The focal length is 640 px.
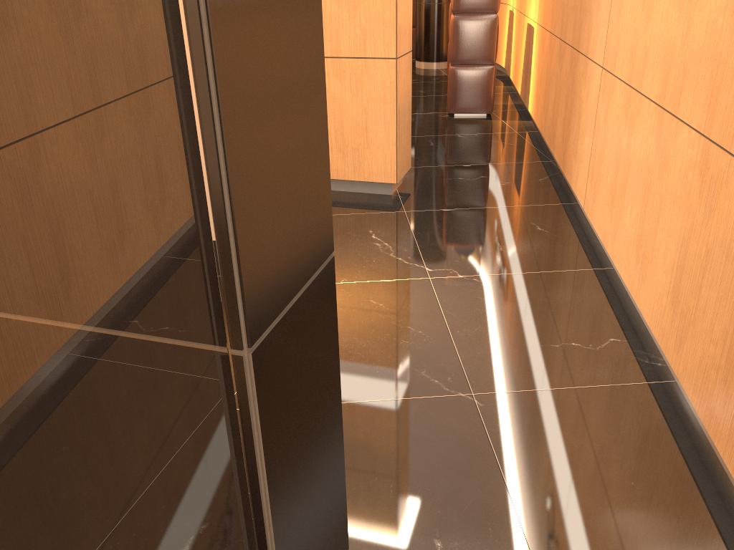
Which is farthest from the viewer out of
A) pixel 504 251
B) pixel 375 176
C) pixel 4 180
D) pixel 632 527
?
pixel 375 176

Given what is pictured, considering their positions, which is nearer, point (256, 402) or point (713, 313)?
point (256, 402)

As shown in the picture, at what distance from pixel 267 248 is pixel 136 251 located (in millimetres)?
355

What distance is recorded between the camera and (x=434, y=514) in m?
1.89

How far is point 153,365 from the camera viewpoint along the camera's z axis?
2.37ft

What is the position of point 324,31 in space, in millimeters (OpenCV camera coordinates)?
(-275, -1571, 4103)

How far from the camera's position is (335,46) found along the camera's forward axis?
4123mm

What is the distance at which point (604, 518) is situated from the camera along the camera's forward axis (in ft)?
6.12

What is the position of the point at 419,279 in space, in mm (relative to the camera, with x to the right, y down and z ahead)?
(273, 24, 3298)

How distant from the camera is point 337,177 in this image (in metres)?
4.52

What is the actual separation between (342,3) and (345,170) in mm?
1088

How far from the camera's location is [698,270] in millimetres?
2142

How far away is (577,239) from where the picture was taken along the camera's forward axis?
372cm

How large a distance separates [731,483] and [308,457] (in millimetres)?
1441

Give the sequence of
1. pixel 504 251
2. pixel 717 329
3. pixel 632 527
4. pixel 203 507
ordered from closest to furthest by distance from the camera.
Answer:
pixel 203 507 → pixel 632 527 → pixel 717 329 → pixel 504 251

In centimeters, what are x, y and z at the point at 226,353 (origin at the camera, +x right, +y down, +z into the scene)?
(-22, 12, 97)

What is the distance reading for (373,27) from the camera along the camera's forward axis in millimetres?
4004

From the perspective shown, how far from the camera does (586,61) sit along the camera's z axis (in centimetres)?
390

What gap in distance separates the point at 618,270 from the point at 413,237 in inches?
47.5

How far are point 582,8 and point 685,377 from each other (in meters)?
2.78

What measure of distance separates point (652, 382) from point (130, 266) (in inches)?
90.0

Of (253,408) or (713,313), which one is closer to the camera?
(253,408)

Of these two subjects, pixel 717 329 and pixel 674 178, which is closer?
pixel 717 329
